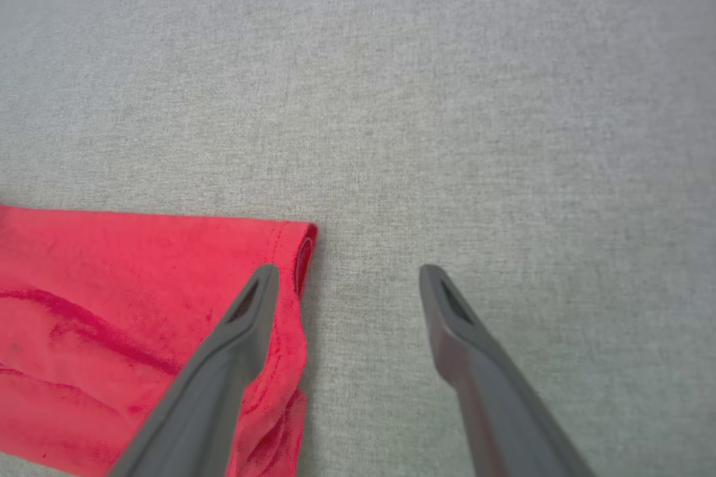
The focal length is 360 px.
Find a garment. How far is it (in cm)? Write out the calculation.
Pixel: (58, 287)
Edges: (76, 475), (99, 212)
Size in pixels = √((99 − 76)² + (475 − 212)²) = 264 px
Real size ≈ 13.4 cm
Distance from the camera = focal length × real size / size in pixels = 360 × 13.4 / 264 = 18.3 cm
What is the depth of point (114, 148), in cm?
21.1
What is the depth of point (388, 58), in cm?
17.9
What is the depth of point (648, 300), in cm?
12.9
